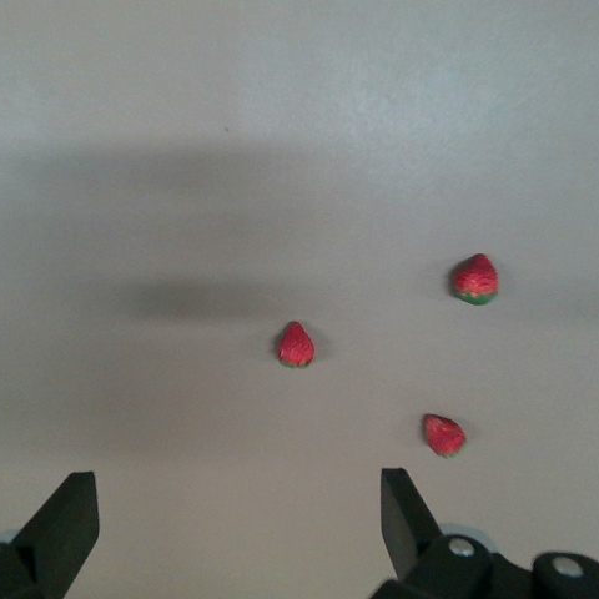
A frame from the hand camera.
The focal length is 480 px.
1. The red strawberry at column 444, row 433: how far in front of the fingers, along the direction the hand points? Give it in centimetres. Leave out the unit.
23.0
2. which way to nudge the arm for the red strawberry at column 444, row 433, left or right
right
